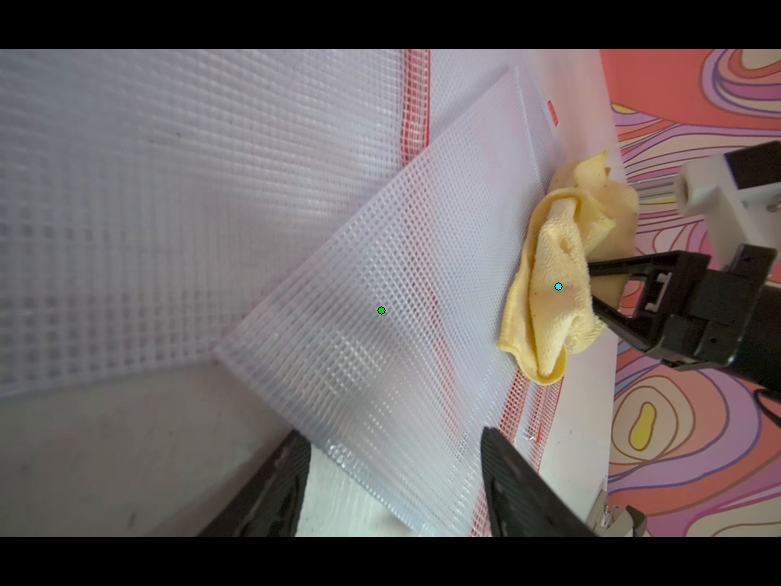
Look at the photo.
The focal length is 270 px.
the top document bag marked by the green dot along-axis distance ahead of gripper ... 3.9 cm
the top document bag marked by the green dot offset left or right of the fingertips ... 0.4 cm left
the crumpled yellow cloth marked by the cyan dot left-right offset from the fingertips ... 11.9 cm right
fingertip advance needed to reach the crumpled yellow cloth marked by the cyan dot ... 11.0 cm
